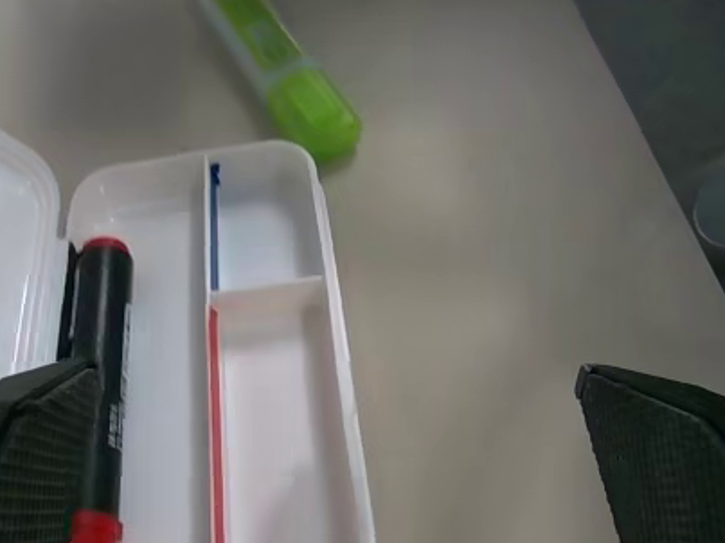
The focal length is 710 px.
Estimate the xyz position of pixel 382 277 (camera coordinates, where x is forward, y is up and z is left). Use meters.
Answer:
(0.226, -0.002, -0.006)

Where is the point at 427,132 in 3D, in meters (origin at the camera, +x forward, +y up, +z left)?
(0.260, 0.049, -0.022)

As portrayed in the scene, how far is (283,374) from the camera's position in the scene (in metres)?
0.20

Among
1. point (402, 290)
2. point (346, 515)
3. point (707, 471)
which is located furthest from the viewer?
point (402, 290)

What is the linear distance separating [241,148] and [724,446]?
0.609 feet

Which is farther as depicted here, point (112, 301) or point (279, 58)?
point (279, 58)

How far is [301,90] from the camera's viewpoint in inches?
9.84

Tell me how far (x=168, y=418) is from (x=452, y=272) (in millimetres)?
98

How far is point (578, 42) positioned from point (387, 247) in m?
0.12

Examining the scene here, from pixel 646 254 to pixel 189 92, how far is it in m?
0.18

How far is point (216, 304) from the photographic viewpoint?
0.665ft

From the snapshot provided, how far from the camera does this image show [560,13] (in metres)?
0.29

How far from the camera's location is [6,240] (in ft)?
0.63

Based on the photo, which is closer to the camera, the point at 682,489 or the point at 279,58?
the point at 682,489

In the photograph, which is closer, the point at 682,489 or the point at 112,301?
the point at 682,489

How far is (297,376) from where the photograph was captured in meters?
0.20

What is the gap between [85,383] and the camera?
93 millimetres

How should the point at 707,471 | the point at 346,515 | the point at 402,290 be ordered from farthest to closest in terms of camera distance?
the point at 402,290, the point at 346,515, the point at 707,471

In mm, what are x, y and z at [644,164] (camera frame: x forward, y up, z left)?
(248, 35, -93)

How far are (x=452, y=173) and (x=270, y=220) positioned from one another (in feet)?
0.21

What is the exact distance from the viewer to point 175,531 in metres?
0.17

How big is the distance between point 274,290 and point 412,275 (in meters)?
0.05

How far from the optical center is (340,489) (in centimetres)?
17.9
